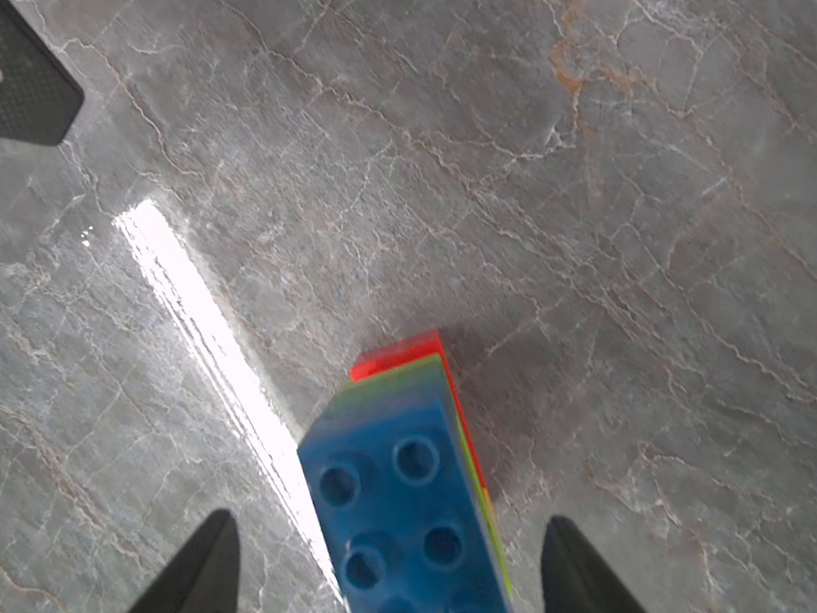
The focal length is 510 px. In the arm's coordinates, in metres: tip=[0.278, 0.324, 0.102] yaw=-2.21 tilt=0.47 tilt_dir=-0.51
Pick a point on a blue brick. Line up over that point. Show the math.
Blue brick: pixel (419, 568)
Going straight down, the gripper lands at: (386, 534)
Gap right in the picture ≈ 0.006 m
Gap up in the picture ≈ -0.007 m
Picture right, in the arm's axes = (cos(yaw), sin(yaw)) = (cos(-2.21), sin(-2.21)) = (-0.597, -0.803)
Picture up, in the arm's axes = (-sin(yaw), cos(yaw)) = (0.803, -0.597)
Move = gap right × picture right + gap up × picture up = 0.006 × (-0.597, -0.803) + (-0.007) × (0.803, -0.597) = (-0.009, -0.001) m
Target = tip + move = (0.278, 0.324) + (-0.009, -0.001) = (0.269, 0.323) m
Length of the move = √((-0.009)² + (-0.001)²) = 0.009 m
Lined up before the move (within 0.02 m)? 0.009 < 0.02, so yes
